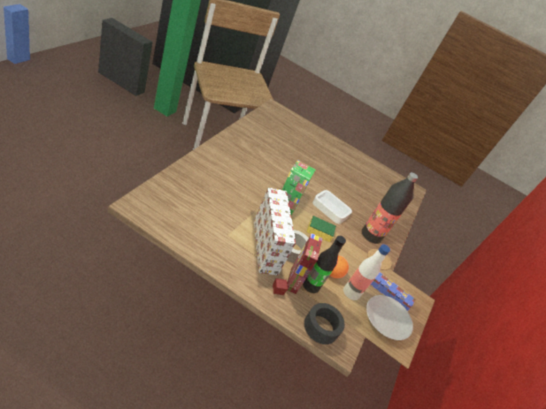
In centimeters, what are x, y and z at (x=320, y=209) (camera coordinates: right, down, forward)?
(18.5, 2.1, 171.3)

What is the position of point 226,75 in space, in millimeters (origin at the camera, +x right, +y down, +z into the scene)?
(-278, -783, 2676)

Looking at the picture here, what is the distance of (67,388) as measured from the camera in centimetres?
159.1

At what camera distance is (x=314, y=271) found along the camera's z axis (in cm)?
135.1

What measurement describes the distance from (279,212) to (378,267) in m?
0.345

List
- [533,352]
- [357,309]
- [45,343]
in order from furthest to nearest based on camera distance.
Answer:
[45,343] → [357,309] → [533,352]

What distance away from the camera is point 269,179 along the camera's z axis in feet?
5.734

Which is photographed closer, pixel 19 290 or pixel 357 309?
pixel 357 309

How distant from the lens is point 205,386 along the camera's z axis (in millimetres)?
1759

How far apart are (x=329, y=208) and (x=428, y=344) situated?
0.784 meters

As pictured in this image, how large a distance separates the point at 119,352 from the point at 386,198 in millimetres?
1189

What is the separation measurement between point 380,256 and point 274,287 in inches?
13.07

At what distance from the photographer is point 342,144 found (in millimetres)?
2133

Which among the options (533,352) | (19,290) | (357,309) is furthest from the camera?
(19,290)

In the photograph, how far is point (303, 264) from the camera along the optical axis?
129.0 cm

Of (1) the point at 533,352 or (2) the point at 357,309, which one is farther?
(2) the point at 357,309

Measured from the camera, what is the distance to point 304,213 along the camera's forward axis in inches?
65.77

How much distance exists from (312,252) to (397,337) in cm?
39.2

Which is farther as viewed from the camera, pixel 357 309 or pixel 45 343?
pixel 45 343

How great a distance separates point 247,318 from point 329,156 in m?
0.836

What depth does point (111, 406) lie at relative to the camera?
5.235ft

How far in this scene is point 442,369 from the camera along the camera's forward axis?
1.637 m

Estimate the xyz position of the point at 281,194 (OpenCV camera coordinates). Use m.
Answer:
(0.029, -0.032, 1.447)
